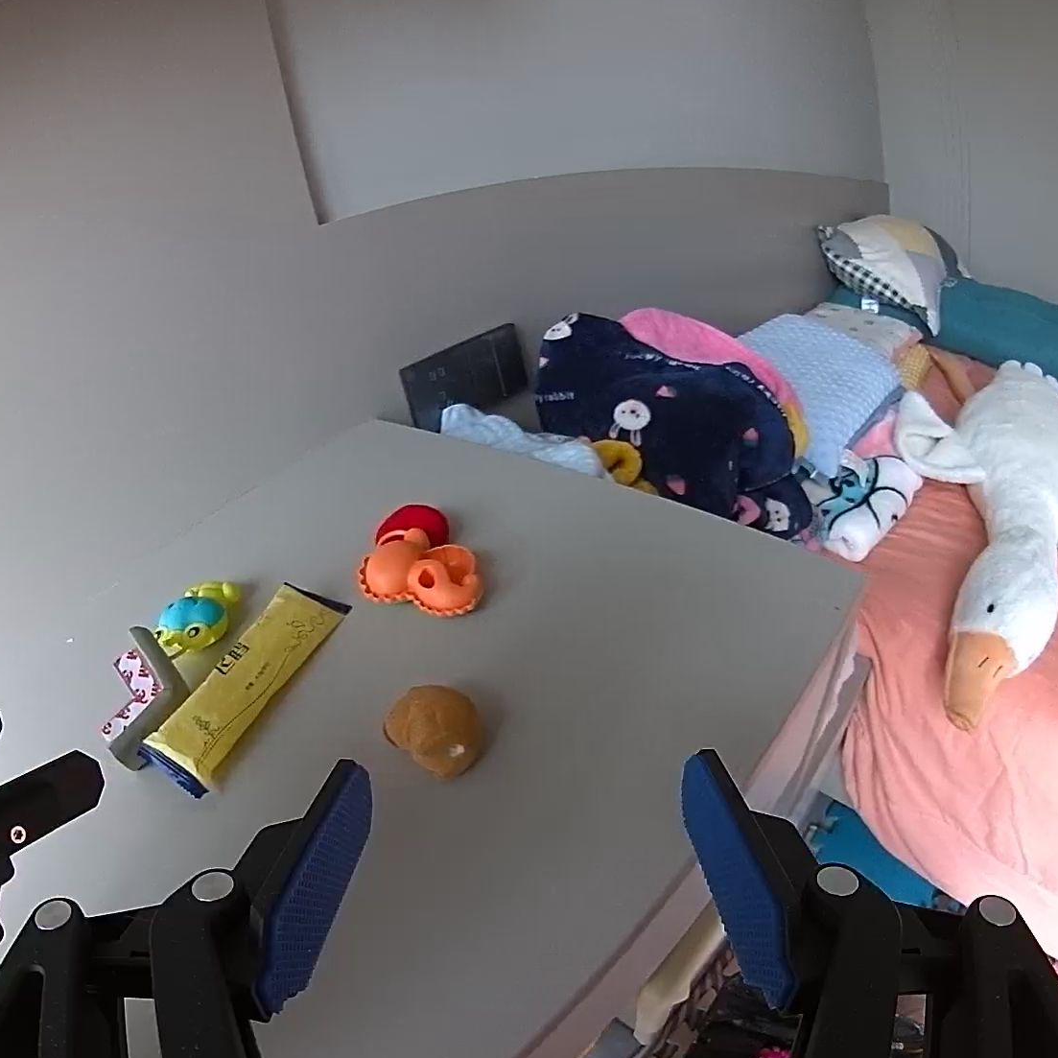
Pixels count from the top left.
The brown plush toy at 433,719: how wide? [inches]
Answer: roughly 1.7 in
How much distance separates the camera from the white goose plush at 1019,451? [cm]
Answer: roughly 62.7 cm
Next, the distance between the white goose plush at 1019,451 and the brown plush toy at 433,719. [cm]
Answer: roughly 91.8 cm
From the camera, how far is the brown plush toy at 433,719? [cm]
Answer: roughly 24.0 cm
